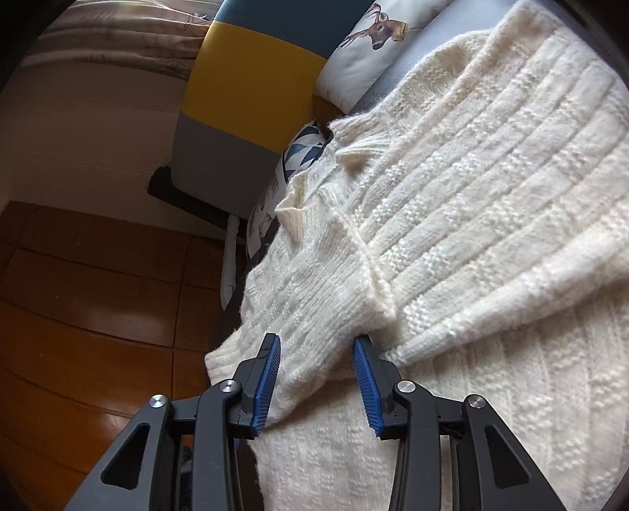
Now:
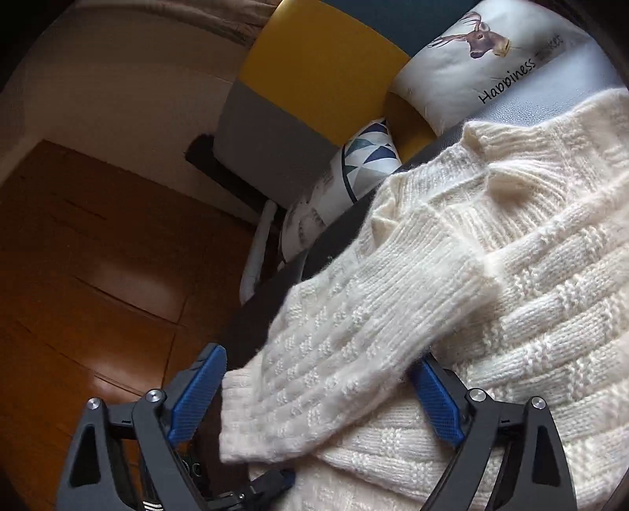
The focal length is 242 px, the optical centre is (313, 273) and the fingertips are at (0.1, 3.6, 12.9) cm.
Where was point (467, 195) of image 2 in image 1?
[336, 175]
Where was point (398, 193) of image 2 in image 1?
[302, 187]
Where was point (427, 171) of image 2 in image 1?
[317, 166]
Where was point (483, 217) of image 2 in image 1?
[341, 186]
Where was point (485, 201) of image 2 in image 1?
[343, 175]
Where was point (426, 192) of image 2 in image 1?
[317, 180]
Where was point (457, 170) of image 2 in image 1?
[333, 159]
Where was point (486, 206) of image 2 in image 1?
[343, 179]
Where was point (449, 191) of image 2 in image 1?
[327, 176]
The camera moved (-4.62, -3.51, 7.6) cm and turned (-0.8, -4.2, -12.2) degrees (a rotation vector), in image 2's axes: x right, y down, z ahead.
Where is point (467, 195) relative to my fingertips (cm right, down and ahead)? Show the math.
In image 1: (336, 175)
Lens distortion: too large to triangulate
Depth by eye ≈ 13.1 cm
Right of the camera ≈ 10.3 cm
Down from the camera ≈ -5.3 cm
From the fingertips = (right, down, depth) - fingertips = (10.3, -5.3, 13.1) - (0.1, 3.6, 12.9) = (10.2, -8.9, 0.2) cm
Between the fingers? no
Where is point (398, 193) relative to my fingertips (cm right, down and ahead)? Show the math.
In image 1: (302, 187)
Lens distortion: too large to triangulate
Depth by eye ≈ 18.4 cm
Right of the camera ≈ 7.0 cm
Down from the camera ≈ -6.6 cm
From the fingertips = (right, down, depth) - fingertips = (7.0, -6.6, 18.4) - (0.1, 3.6, 12.9) = (6.9, -10.2, 5.5) cm
Between the fingers? no
